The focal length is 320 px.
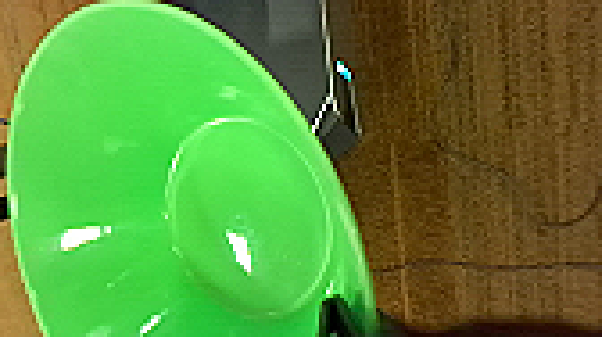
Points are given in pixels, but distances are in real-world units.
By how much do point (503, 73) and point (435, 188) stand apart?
0.270 meters

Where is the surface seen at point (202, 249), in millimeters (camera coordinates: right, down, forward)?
(-55, 45, 181)

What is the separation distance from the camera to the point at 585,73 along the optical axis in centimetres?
60.7

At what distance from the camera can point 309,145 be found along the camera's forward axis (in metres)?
0.120

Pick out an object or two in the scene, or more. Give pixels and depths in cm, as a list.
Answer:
- wide green bowl (180, 198): 18.3 cm

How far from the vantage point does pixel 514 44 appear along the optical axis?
25.11 inches

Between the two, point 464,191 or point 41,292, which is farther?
point 464,191

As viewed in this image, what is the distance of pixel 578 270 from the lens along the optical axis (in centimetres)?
65.3

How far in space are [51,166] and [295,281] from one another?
0.140m

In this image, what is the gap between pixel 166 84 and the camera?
159 millimetres

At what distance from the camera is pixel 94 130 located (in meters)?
0.170

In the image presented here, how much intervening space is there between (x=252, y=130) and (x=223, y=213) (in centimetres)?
4.8

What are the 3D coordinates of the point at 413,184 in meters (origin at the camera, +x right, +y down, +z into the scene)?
(0.261, 0.037, 0.744)

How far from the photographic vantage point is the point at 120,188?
18.0cm

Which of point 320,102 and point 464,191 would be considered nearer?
point 320,102

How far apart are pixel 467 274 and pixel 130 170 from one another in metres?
0.765

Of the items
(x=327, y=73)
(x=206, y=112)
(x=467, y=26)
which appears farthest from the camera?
(x=467, y=26)

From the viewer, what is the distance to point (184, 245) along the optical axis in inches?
7.33
